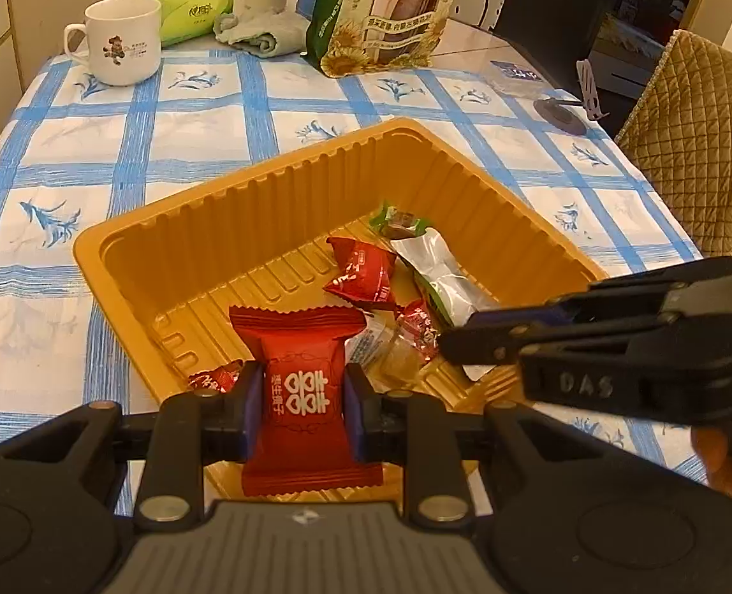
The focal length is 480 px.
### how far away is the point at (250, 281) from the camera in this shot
30.8 centimetres.

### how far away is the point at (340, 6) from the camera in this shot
43.6 centimetres.

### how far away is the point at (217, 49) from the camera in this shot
51.0 centimetres.

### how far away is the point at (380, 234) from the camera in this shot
36.2 centimetres.

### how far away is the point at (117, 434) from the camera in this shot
8.4 centimetres.

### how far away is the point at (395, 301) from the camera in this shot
29.8 centimetres.

